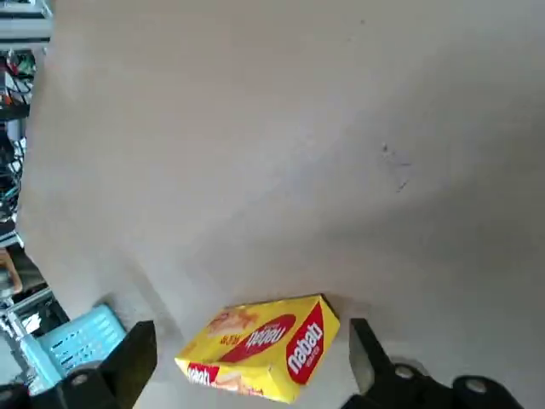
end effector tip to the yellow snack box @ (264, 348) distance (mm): 163
